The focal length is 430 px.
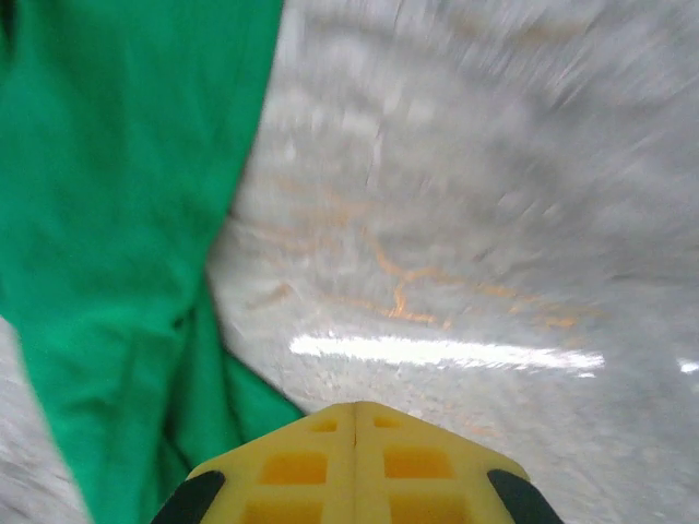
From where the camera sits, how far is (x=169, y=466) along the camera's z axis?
0.603 feet

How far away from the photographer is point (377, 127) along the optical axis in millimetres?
132

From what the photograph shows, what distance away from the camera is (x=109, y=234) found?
176mm

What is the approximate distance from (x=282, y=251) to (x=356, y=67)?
0.224 feet

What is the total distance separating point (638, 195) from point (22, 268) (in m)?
0.23

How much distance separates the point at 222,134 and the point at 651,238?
13.9 centimetres

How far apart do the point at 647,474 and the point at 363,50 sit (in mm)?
154

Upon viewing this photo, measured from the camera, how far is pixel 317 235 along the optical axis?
151 millimetres

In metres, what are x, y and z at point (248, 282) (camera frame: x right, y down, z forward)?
(-0.040, 0.008, 0.168)

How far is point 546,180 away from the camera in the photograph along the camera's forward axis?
0.12m

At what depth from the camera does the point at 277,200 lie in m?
0.15

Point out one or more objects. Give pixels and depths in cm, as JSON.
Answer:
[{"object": "green cloth", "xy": [120, 218], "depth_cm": 17.4}]

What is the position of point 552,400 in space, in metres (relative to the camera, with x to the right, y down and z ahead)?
(0.063, 0.043, 0.133)

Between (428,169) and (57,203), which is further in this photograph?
(57,203)

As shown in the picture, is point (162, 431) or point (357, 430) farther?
point (162, 431)

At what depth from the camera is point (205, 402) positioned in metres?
0.18

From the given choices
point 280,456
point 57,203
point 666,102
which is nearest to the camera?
point 280,456

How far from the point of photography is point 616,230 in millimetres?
114
